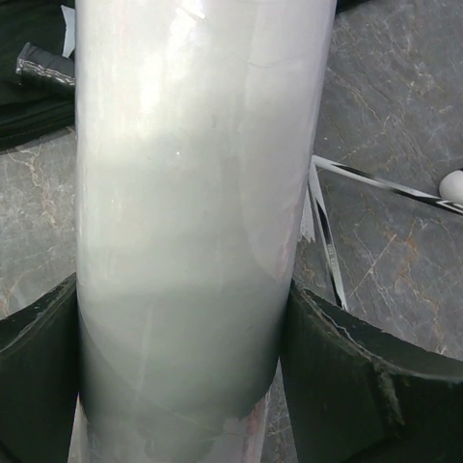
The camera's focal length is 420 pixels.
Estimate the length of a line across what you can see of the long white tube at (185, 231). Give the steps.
Actual size: about 5.6 cm
Endpoints: (77, 231), (297, 231)
Size in pixels = 297 - 77 = 220 px
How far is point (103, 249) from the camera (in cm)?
10.1
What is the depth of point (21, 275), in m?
0.29
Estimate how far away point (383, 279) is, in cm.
31.0
